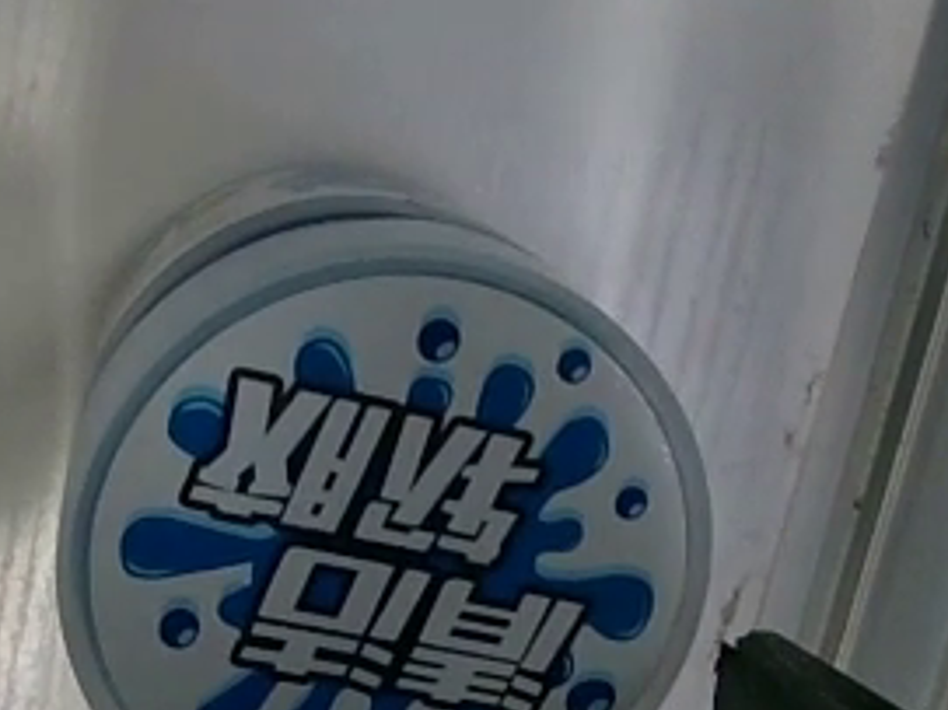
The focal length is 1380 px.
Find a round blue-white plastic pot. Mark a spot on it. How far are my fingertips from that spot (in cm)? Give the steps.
Where the fingertips would meet: pixel (335, 652), depth ~ 14.9 cm
Round blue-white plastic pot: pixel (386, 536), depth ~ 13.1 cm
Ahead = object depth - fingertip depth = 13.1 - 14.9 = -1.8 cm
Right of the fingertips ~ 0.6 cm
Down from the fingertips ~ -1.3 cm
Straight-line distance = sqrt(ahead**2 + right**2 + down**2) = sqrt((-1.8)**2 + 0.6**2 + (-1.3)**2) = 2.3 cm
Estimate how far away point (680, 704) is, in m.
0.224
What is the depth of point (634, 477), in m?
0.133
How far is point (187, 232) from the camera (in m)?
0.183
